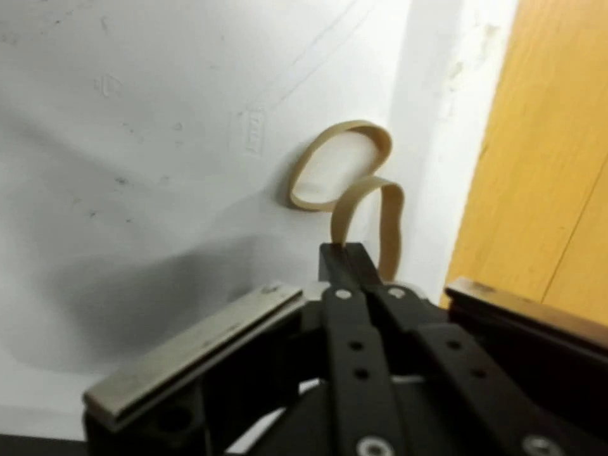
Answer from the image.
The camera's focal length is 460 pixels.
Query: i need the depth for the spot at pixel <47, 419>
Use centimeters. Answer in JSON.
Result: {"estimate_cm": 25.1}
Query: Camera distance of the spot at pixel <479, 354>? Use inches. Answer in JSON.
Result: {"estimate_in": 3.7}
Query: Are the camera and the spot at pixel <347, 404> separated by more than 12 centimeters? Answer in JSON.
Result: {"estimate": false}
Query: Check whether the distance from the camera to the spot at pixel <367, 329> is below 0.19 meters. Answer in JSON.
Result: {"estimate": true}
